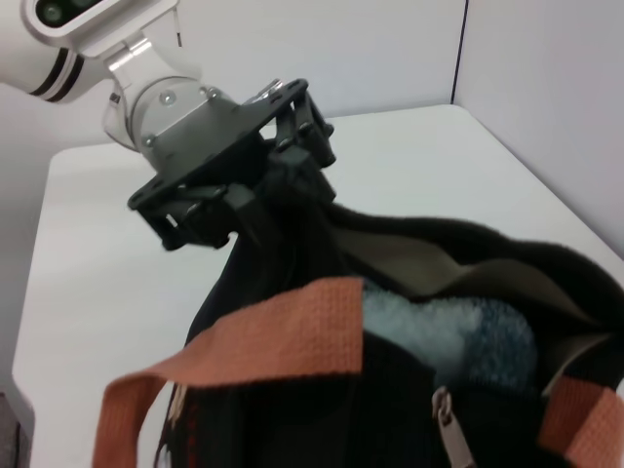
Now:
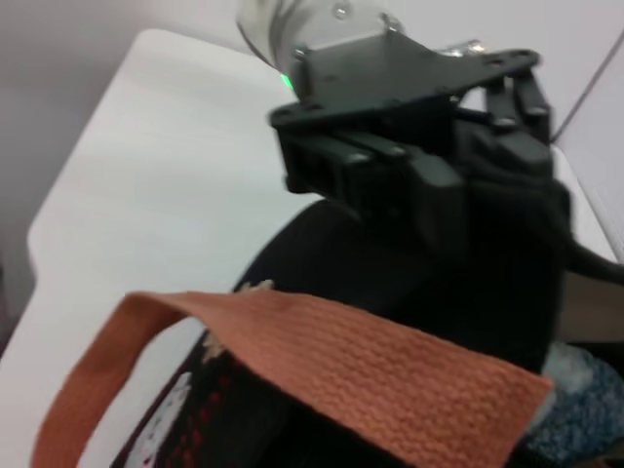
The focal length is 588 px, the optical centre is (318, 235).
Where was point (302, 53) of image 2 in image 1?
[150, 141]
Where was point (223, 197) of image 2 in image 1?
[174, 271]
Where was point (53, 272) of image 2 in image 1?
[46, 399]
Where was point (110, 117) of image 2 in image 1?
[49, 244]
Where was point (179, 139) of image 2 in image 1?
[118, 238]
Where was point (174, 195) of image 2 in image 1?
[129, 288]
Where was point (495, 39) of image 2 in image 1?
[360, 36]
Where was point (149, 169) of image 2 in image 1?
[100, 275]
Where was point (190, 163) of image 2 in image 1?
[135, 254]
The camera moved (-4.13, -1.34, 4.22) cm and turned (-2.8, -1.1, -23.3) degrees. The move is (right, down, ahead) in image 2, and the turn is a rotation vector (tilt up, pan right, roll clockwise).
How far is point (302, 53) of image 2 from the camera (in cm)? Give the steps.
In image 1: (150, 141)
Lens distortion: small
Without the rotation = (150, 141) rotated by (2.8, 1.1, 23.3) degrees = (217, 55)
Shift in x = 217 - 302 = -85 px
Pixels from centre = 217 - 318 = -101 px
Depth = (focal length * move right - pixels from centre * move ahead) / shift = (588 * (-4.13) - (-101) * 4.22) / (-85) = (-2428.44 - (-426.22)) / (-85) = -2002.22 / (-85) = 23.6 cm
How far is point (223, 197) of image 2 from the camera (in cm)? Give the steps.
In image 1: (174, 271)
Lens distortion: small
Without the rotation = (174, 271) rotated by (2.8, 1.1, 23.3) degrees = (189, 186)
Shift in x = 189 - 223 = -34 px
Pixels from centre = 189 - 318 = -129 px
Depth = (focal length * move right - pixels from centre * move ahead) / shift = (588 * (-4.13) - (-129) * 4.22) / (-34) = (-2428.44 - (-544.38)) / (-34) = -1884.06 / (-34) = 55.4 cm
